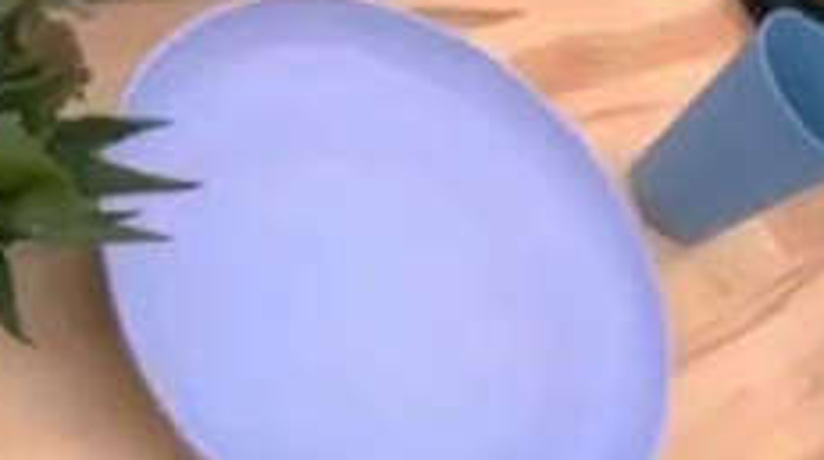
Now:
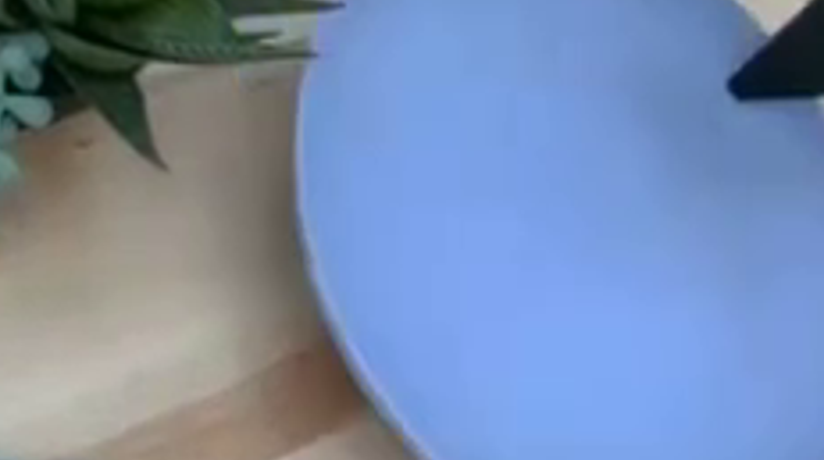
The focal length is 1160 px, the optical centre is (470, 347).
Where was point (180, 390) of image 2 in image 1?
out of view
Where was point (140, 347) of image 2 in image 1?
out of view
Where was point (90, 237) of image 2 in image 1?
out of view
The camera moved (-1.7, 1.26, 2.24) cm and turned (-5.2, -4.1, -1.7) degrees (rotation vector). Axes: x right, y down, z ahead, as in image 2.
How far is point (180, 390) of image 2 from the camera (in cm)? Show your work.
In image 1: out of view, so can't triangulate
Depth by eye: about 35.1 cm
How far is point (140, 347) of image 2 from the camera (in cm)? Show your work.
In image 1: out of view, so can't triangulate
Depth by eye: about 34.9 cm
